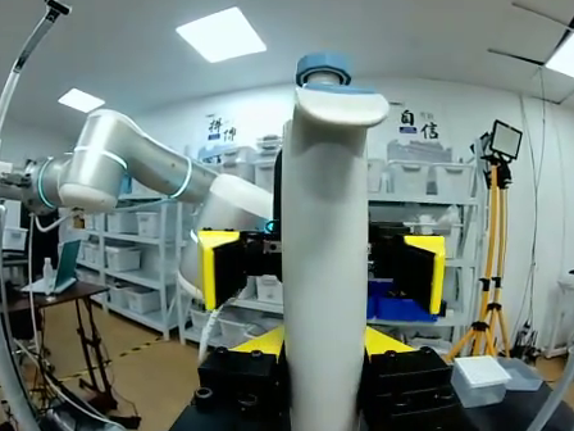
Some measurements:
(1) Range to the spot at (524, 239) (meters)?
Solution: ~1.716 meters
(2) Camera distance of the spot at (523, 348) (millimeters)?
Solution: ~1526 millimeters
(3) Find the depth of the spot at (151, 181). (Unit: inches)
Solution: ~21.0 inches
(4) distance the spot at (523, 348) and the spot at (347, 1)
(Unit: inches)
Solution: ~126.7 inches
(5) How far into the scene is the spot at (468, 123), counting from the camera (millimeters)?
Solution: ~1987 millimeters
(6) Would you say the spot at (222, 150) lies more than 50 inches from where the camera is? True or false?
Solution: True
